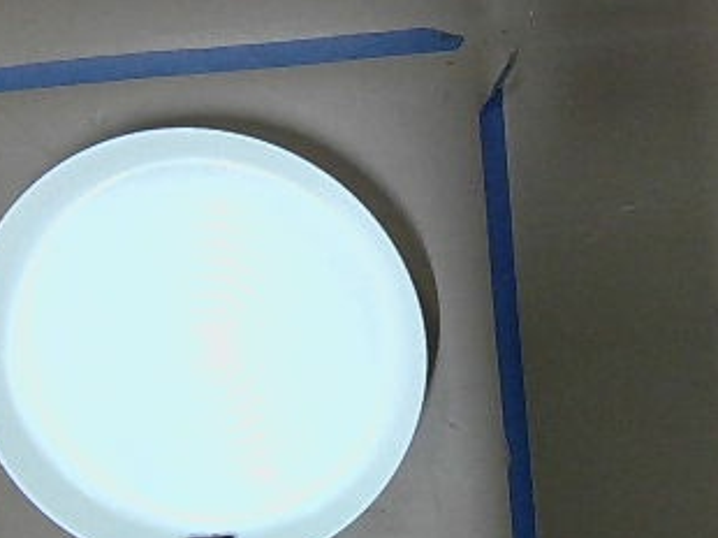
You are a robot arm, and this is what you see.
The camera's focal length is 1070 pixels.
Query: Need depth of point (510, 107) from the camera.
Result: 41.8 centimeters
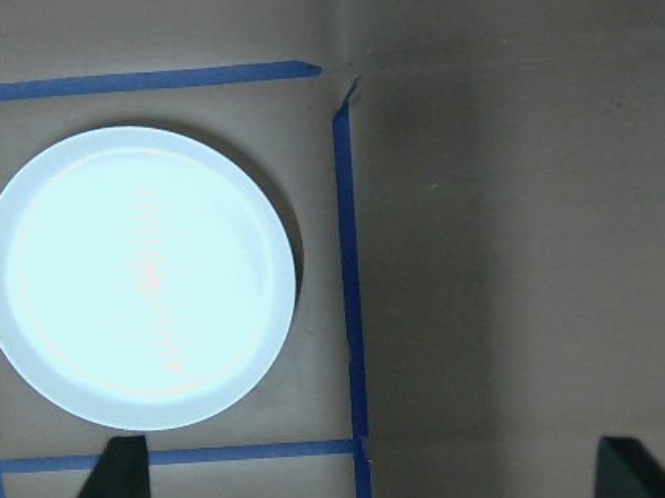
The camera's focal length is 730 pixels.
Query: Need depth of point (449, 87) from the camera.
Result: 41.1 centimeters
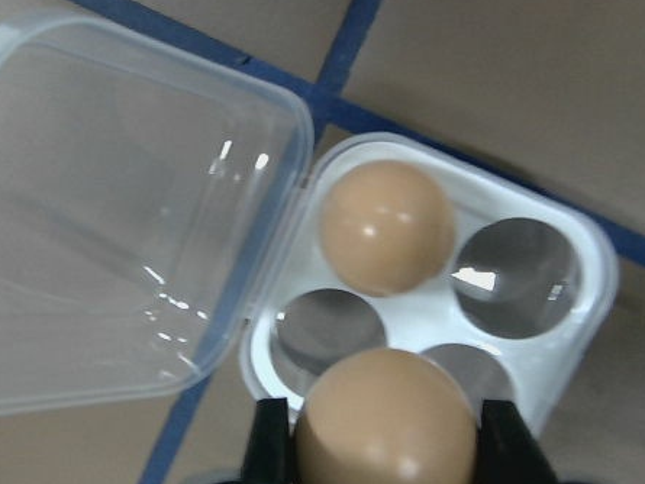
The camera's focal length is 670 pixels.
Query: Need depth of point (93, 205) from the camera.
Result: 27.0 centimeters
